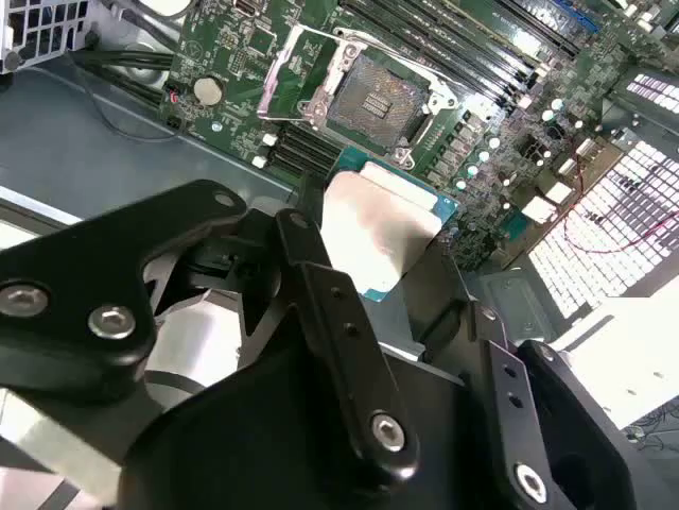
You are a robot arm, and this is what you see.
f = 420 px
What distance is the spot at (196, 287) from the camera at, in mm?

roughly 105 mm

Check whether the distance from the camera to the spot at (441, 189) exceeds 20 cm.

yep

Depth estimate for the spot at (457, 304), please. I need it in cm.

roughly 12.5 cm

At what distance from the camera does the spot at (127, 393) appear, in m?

roughly 0.063 m

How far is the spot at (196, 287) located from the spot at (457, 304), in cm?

roughly 7.4 cm

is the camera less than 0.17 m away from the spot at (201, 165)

nope

